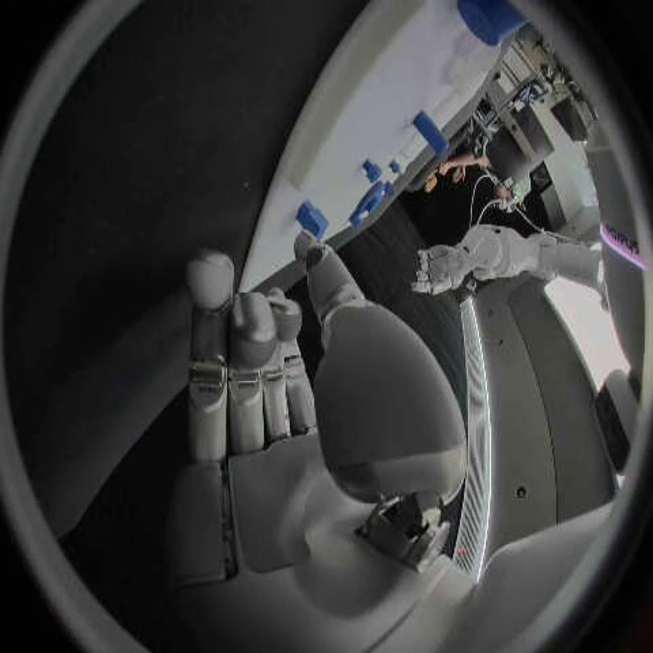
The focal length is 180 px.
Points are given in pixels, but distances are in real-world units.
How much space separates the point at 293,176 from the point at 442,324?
1.927 metres

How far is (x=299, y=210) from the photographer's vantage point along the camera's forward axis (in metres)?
0.128

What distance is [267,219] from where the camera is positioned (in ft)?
0.352

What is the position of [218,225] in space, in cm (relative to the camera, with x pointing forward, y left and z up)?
(8.6, 5.7, 4.5)

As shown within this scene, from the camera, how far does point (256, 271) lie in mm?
158

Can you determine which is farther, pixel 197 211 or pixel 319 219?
pixel 319 219

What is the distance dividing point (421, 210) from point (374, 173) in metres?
3.183

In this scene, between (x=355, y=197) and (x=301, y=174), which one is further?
(x=355, y=197)

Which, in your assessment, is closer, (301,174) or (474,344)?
(301,174)

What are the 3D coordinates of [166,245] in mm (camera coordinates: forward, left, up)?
(64, 72, 30)

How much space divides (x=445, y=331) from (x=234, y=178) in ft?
6.460

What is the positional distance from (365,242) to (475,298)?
2536mm

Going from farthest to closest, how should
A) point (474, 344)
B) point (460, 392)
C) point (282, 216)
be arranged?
1. point (474, 344)
2. point (460, 392)
3. point (282, 216)

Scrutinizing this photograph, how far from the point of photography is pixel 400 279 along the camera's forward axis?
4.344 ft

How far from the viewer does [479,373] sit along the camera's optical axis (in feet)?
4.709

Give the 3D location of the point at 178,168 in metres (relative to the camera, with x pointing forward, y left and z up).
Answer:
(0.044, 0.051, 0.046)

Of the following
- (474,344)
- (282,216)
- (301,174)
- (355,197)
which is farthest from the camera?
(474,344)

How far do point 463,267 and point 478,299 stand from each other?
116.98 inches

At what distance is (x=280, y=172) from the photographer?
3.27 inches

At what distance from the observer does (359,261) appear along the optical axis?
1.069 m

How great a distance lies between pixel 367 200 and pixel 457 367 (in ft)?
5.828

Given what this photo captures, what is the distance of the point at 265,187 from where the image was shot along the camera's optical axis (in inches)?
3.68

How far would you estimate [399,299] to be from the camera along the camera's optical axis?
1.177 meters
